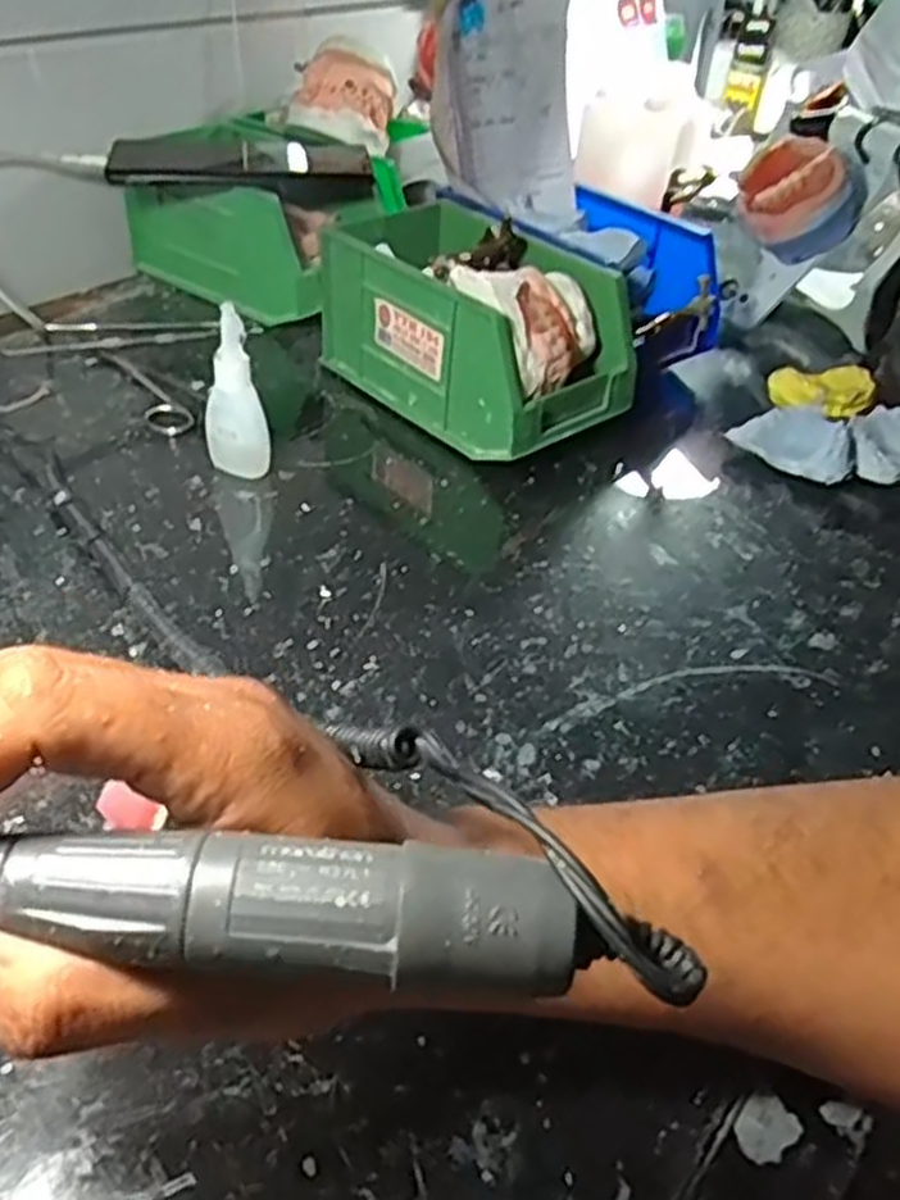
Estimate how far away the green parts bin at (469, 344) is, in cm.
55.0
